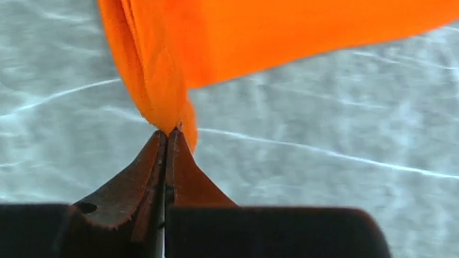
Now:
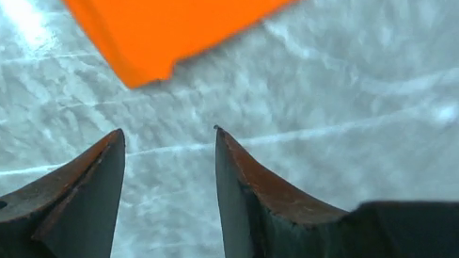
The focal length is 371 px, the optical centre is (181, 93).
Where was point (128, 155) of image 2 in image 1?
[268, 141]
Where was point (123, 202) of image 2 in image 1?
[242, 181]
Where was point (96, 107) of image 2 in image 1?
[262, 87]
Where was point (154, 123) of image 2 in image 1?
[307, 121]
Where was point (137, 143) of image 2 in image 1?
[282, 133]
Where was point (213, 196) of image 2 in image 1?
[322, 199]
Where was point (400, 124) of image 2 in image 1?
out of view
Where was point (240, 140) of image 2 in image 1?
[371, 160]
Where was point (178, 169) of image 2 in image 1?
[305, 168]
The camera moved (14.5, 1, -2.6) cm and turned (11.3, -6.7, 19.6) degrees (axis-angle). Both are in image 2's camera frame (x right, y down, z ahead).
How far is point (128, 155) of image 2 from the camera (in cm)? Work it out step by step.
Same point in image 1: (268, 141)
Lens distortion: small
Corrected for the turn = (268, 141) rotated by (-11.3, 6.7, -19.6) degrees = (344, 177)
Shift in x = 344 − 128 = 216 px
Pixels from centre = 344 − 181 = 163 px
Depth = (focal length × move right − pixels from centre × move ahead) / shift = (371 × 14.5 − 163 × (-2.6)) / 216 = (5379.5 − (-423.8)) / 216 = 5803.3 / 216 = 26.9 cm
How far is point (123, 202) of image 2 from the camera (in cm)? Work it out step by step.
Same point in image 1: (242, 181)
Lens distortion: small
Corrected for the turn = (242, 181) rotated by (-11.3, 6.7, -19.6) degrees = (335, 229)
Shift in x = 335 − 123 = 212 px
Pixels from centre = 335 − 181 = 154 px
Depth = (focal length × move right − pixels from centre × move ahead) / shift = (371 × 14.5 − 154 × (-2.6)) / 212 = (5379.5 − (-400.4)) / 212 = 5779.9 / 212 = 27.3 cm
